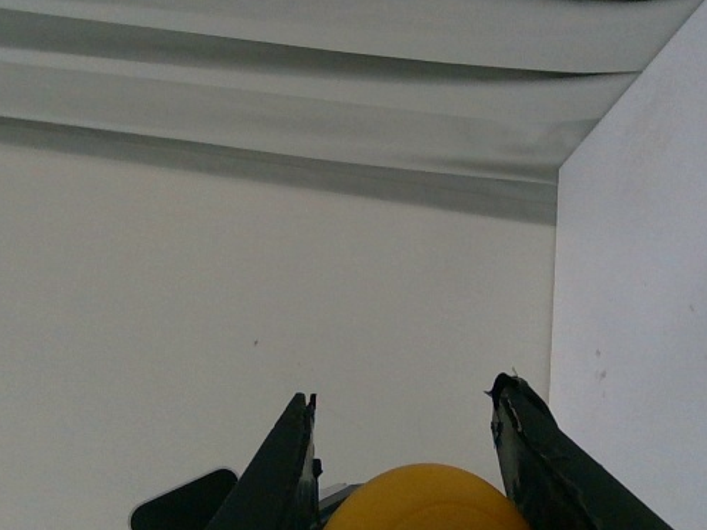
distance from camera to point (245, 162) (centimetres) = 86.4
point (703, 195) distance from viewpoint (centimetres) = 50.1
depth at point (650, 250) (centimetres) = 57.6
point (288, 145) depth (centimetres) = 82.7
point (687, 255) observed depth (centimetres) = 51.3
point-to-point distance point (703, 195)–point (687, 255) (centimetres) = 5.4
farthest of point (704, 310) and point (399, 165) = point (399, 165)
